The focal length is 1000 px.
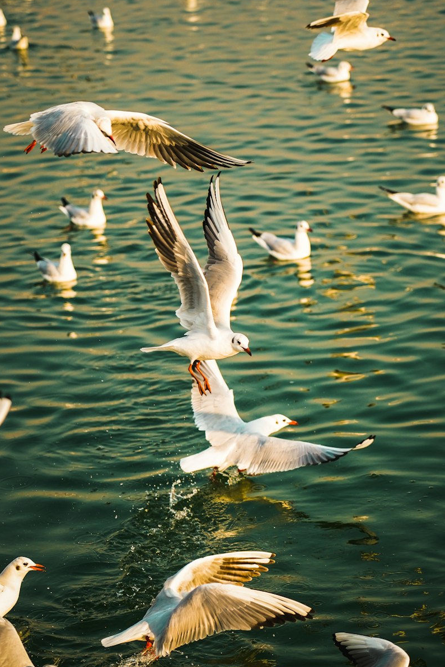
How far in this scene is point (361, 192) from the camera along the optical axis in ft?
53.5

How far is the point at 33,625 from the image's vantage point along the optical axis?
7.35 meters

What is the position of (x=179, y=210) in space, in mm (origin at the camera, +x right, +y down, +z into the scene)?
(-672, -1939, 15835)

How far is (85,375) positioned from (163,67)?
47.2 feet

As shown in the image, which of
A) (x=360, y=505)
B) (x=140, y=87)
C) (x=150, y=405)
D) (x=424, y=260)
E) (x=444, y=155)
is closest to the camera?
(x=360, y=505)

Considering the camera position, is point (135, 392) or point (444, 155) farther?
point (444, 155)

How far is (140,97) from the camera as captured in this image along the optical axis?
70.3 ft

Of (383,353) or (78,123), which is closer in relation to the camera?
(78,123)

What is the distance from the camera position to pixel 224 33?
26784 mm

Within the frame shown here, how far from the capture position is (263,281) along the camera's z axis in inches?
538

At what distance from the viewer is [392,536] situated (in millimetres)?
8217

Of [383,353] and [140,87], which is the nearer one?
[383,353]

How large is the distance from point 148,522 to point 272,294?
5.28 m

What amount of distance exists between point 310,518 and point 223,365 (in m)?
3.30

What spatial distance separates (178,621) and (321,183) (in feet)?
38.2

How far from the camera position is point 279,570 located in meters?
7.89

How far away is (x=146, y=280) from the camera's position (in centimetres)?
1366

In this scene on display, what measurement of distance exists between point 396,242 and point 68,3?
21613 mm

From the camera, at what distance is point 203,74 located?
23.4m

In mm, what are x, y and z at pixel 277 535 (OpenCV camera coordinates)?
(463, 1706, 8365)

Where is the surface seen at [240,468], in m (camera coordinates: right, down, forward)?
(0.16, 1.20, 8.83)

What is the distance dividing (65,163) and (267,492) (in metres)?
11.6

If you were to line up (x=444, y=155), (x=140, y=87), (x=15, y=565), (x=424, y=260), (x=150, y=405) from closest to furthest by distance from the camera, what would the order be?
(x=15, y=565)
(x=150, y=405)
(x=424, y=260)
(x=444, y=155)
(x=140, y=87)
